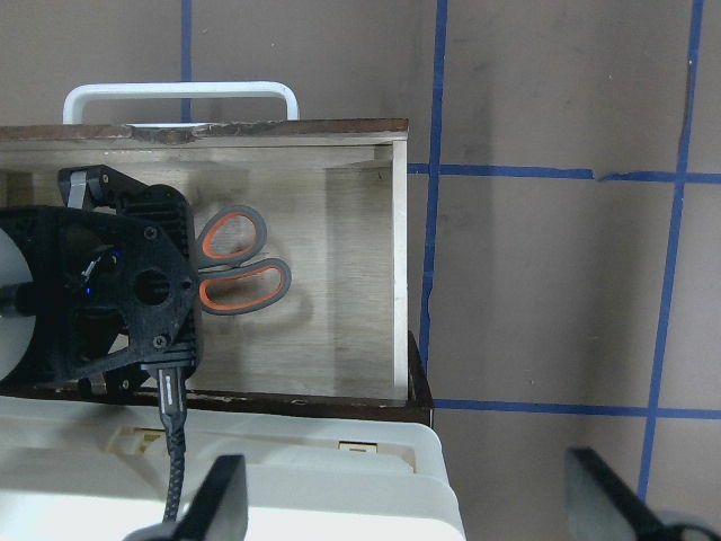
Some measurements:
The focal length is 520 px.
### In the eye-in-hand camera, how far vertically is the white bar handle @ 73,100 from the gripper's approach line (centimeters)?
Up: 17.1 cm

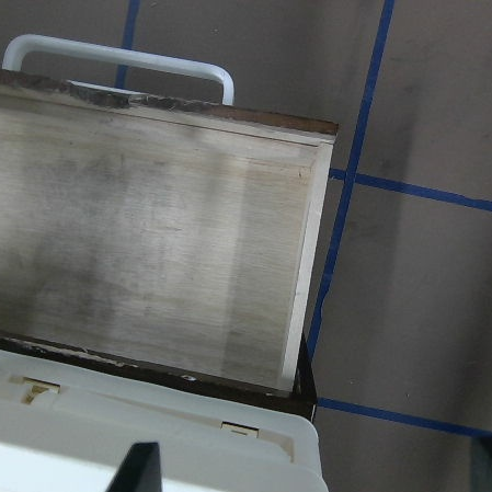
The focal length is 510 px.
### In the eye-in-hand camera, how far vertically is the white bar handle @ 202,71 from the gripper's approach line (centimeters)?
Up: 17.7 cm

